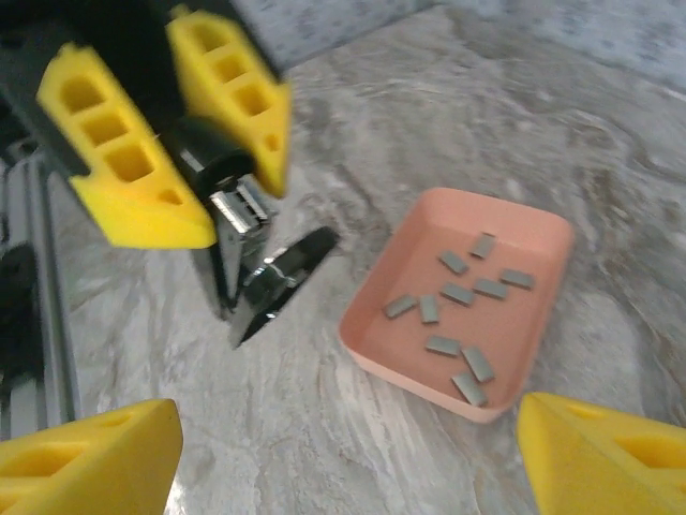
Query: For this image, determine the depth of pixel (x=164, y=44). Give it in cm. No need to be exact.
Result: 15 centimeters
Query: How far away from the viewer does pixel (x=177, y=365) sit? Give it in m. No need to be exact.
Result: 0.36 meters
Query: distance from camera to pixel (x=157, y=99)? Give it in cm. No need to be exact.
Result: 17 centimeters
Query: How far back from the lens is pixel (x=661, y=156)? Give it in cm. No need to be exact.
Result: 42 centimeters
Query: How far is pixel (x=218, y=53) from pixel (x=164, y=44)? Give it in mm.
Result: 25 millimeters
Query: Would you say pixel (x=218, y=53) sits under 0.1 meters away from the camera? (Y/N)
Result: N
